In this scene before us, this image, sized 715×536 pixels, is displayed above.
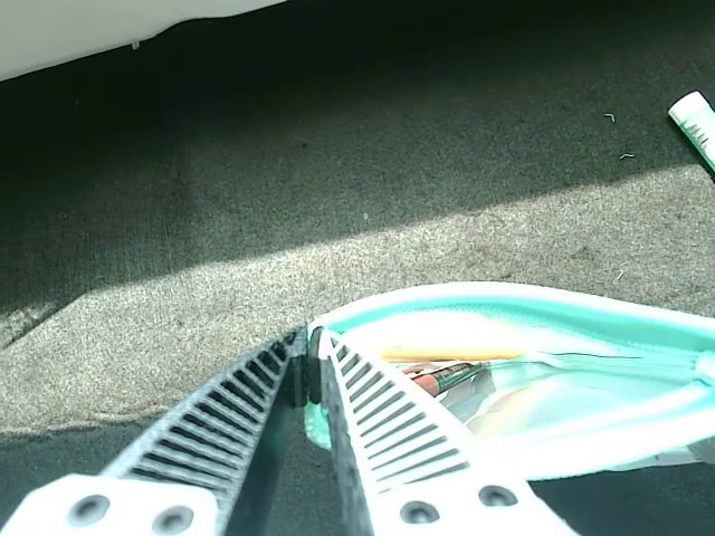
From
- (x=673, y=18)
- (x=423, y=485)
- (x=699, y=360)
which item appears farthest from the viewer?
(x=673, y=18)

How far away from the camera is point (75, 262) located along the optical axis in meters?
0.304

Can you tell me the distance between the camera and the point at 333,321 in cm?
16.7

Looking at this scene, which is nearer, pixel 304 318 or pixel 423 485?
pixel 423 485

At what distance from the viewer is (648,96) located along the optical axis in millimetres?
270

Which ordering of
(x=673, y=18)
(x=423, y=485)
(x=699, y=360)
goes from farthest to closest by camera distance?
(x=673, y=18)
(x=699, y=360)
(x=423, y=485)

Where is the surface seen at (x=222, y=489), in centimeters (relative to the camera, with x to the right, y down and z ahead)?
(-2.0, 3.6, 8.1)

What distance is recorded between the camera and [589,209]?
274mm

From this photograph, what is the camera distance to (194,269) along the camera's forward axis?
0.967 ft

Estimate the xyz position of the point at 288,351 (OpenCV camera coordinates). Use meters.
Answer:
(-0.014, 0.023, 0.130)

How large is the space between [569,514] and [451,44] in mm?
247

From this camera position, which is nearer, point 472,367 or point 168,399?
point 472,367

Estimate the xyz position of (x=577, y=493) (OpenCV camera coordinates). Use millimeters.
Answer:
(111, 111, 245)

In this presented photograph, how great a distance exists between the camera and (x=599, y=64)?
272mm

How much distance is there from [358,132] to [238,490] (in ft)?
0.760

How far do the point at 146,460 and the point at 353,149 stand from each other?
22.5 cm

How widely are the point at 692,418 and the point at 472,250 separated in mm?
139

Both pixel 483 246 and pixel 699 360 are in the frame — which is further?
pixel 483 246

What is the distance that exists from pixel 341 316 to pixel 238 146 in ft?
0.529

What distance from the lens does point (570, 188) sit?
0.274m

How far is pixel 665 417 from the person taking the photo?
0.522 ft

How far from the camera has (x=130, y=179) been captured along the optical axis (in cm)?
30.0

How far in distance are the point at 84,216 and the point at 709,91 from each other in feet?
1.164
